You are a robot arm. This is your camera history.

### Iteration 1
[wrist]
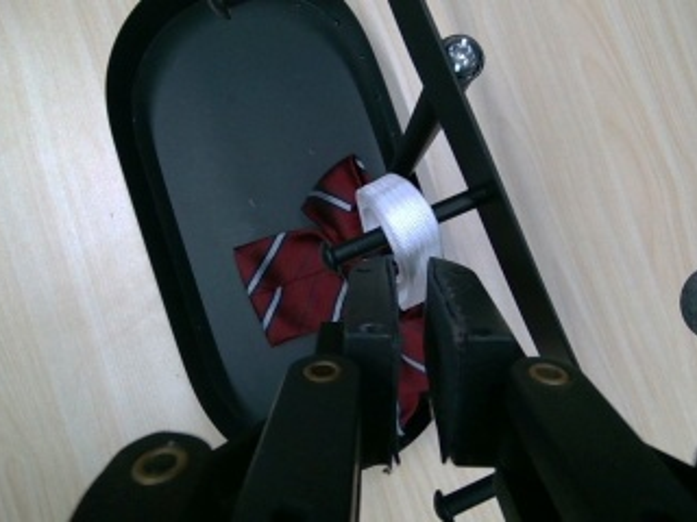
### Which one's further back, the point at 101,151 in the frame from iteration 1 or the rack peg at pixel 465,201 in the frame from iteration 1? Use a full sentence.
Out of the point at 101,151 in the frame from iteration 1 and the rack peg at pixel 465,201 in the frame from iteration 1, the one further from the camera is the point at 101,151 in the frame from iteration 1.


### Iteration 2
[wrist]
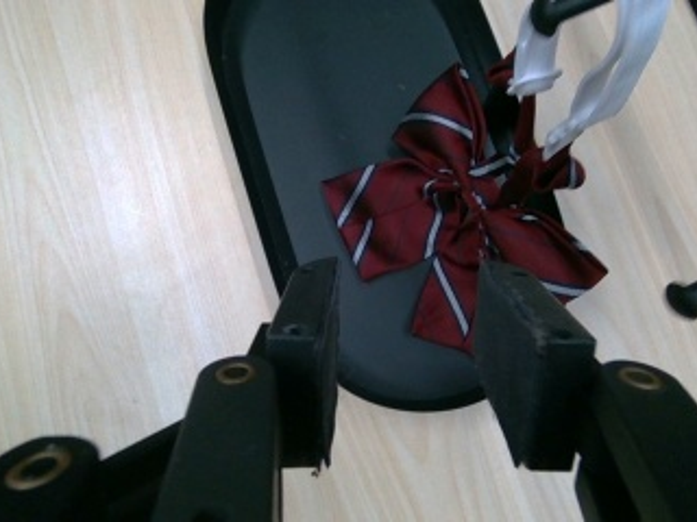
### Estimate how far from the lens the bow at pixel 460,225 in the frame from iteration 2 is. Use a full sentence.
The distance between the lens and the bow at pixel 460,225 in the frame from iteration 2 is 25.4 cm.


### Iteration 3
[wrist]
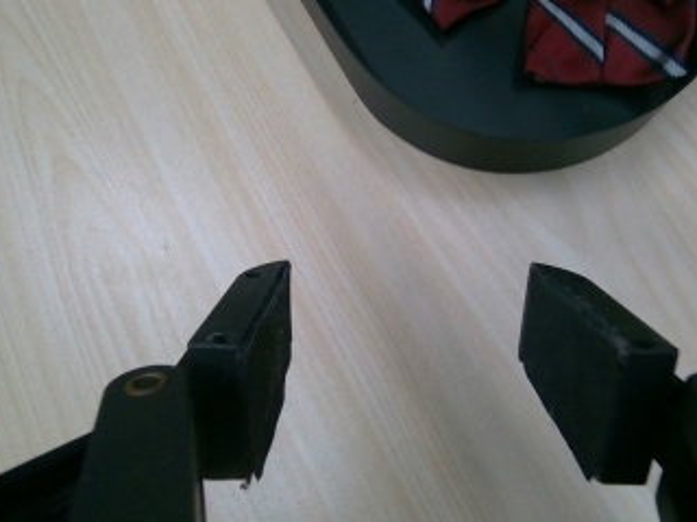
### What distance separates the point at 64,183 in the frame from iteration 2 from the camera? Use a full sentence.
From where the picture was taken, the point at 64,183 in the frame from iteration 2 is about 28.4 cm away.

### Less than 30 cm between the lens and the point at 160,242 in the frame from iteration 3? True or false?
True.

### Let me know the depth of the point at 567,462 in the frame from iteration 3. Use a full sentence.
From where the picture was taken, the point at 567,462 in the frame from iteration 3 is about 16.6 cm away.

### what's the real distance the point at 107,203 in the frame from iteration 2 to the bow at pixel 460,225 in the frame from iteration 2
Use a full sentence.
A string stretched from the point at 107,203 in the frame from iteration 2 to the bow at pixel 460,225 in the frame from iteration 2 would measure 20.5 cm.

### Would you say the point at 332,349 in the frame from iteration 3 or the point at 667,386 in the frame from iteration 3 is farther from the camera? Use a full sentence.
Measured from the camera, the farther of the point at 332,349 in the frame from iteration 3 and the point at 667,386 in the frame from iteration 3 is the point at 332,349 in the frame from iteration 3.

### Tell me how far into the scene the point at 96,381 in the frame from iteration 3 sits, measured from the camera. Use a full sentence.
The distance between the lens and the point at 96,381 in the frame from iteration 3 is 18.5 cm.

